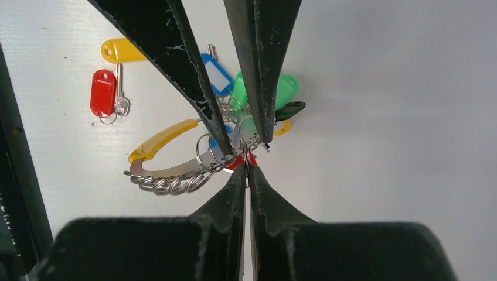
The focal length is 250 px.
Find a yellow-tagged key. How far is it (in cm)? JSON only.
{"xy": [119, 51], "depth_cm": 24.1}
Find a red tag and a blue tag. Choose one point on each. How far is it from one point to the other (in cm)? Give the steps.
Red tag: at (102, 98), depth ≈ 25.3 cm
Blue tag: at (221, 81), depth ≈ 25.9 cm
Offset across the image ≈ 12.1 cm
Depth offset = 25.9 − 25.3 = 0.6 cm
Straight-line distance = √(offset across the image² + depth offset²) = √(12.1² + 0.6²) = 12.1 cm
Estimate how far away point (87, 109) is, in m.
0.260
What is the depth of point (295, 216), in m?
0.078
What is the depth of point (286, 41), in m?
0.088
